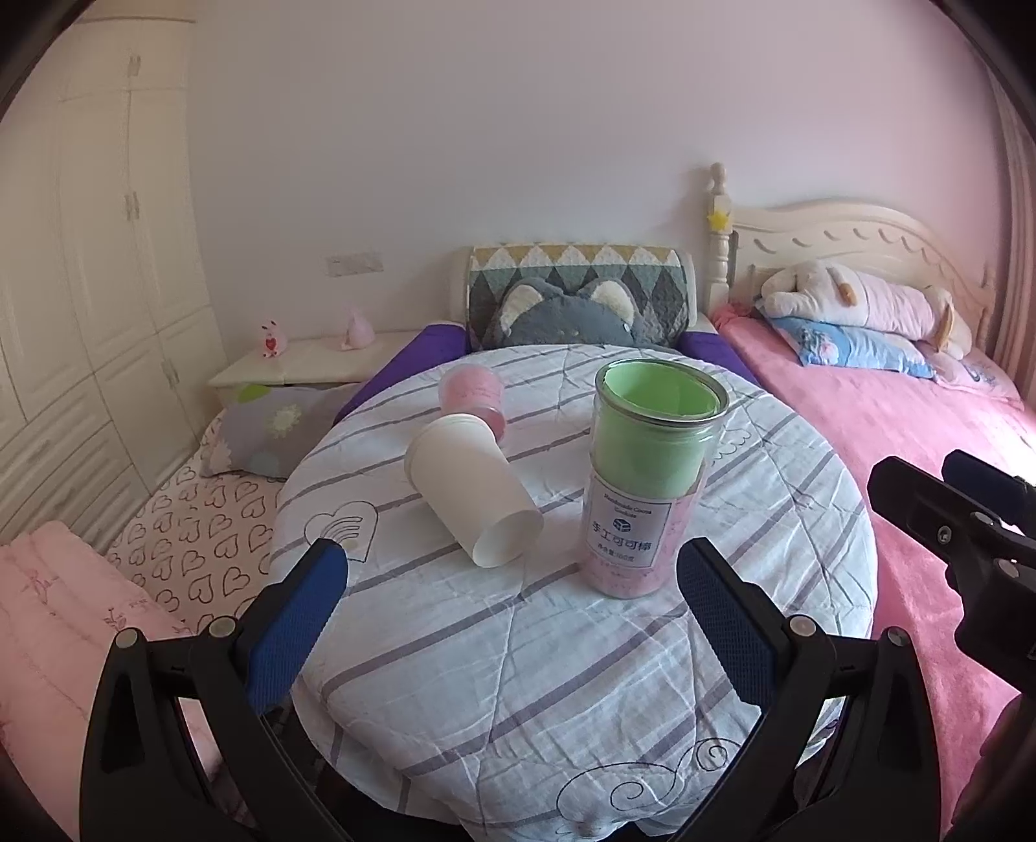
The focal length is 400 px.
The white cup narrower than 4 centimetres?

No.

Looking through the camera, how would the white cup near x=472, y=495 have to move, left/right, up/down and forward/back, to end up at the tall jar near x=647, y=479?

8.7 centimetres right; 1.8 centimetres up; 6.3 centimetres back.

